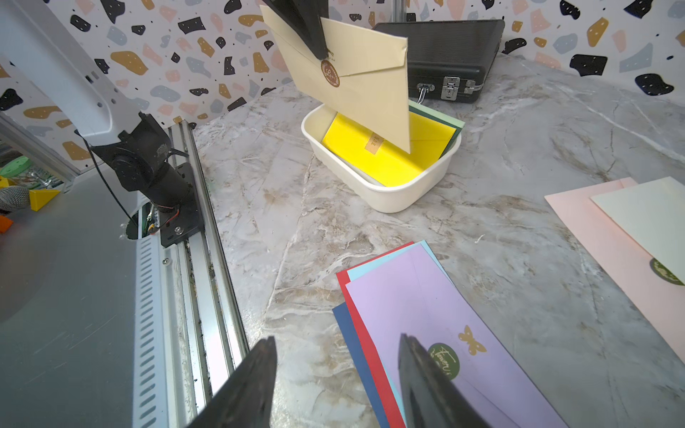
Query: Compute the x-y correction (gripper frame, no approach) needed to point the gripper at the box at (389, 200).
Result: right by 6.6 centimeters, then down by 4.0 centimeters
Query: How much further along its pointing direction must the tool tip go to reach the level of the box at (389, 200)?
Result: 22.7 centimeters
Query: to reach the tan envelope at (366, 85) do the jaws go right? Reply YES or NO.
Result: YES
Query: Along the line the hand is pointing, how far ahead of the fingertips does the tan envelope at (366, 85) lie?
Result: 20.0 centimeters
